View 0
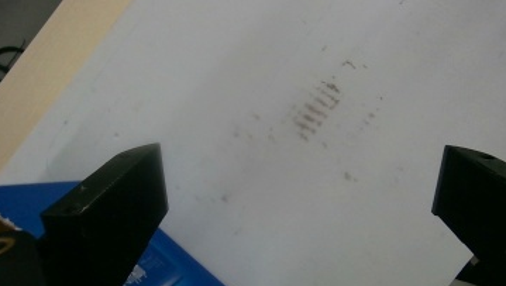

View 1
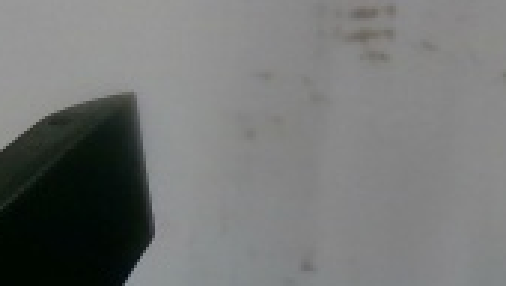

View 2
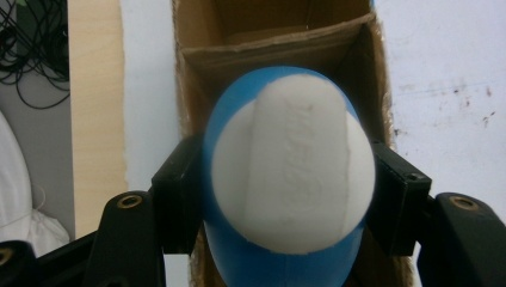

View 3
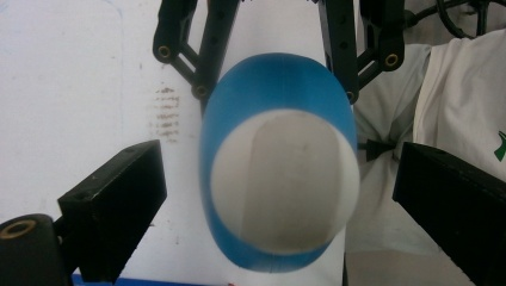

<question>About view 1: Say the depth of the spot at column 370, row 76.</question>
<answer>Close to 12.5 inches.</answer>
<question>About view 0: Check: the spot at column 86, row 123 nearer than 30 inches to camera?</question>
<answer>yes</answer>
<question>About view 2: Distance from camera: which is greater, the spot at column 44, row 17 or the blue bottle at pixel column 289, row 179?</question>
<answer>Probably the spot at column 44, row 17.</answer>
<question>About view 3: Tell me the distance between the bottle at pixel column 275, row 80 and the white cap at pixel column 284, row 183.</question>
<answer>I'd say 1.4 inches.</answer>
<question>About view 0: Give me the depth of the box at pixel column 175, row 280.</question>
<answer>Approximately 12.0 inches.</answer>
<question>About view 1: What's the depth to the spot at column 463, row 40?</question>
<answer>Close to 11.8 inches.</answer>
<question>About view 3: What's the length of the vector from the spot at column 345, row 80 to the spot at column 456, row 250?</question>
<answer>approx 2.7 inches</answer>
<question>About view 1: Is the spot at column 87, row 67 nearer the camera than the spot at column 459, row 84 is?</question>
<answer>no</answer>
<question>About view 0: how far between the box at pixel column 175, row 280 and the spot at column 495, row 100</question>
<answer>About 15.5 inches apart.</answer>
